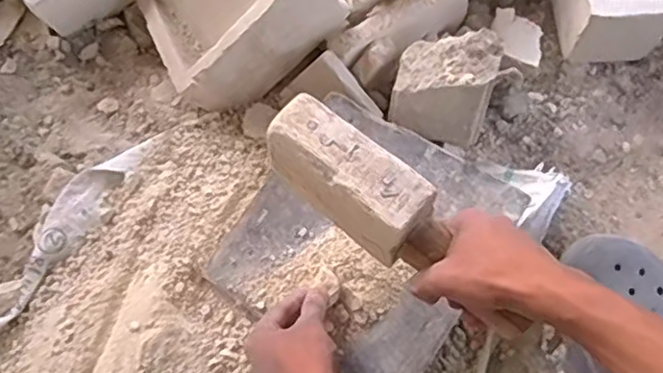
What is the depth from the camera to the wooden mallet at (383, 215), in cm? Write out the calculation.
Edge pixels: (273, 117), (530, 322)
Real size across the line of sight ≈ 26.1 cm
Apparent size = √((530 − 273)² + (322 − 117)²) = 329 px
Focal length ≈ 650 px
Depth = focal length × real size / apparent size = 650 × 26.1 / 329 = 51.6 cm
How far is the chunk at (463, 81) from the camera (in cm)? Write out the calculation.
Edge pixels: (395, 77), (522, 77)
Real size across the line of sight ≈ 14.4 cm
Apparent size = 522 − 395 = 127 px
Depth = focal length × real size / apparent size = 650 × 14.4 / 127 = 73.7 cm
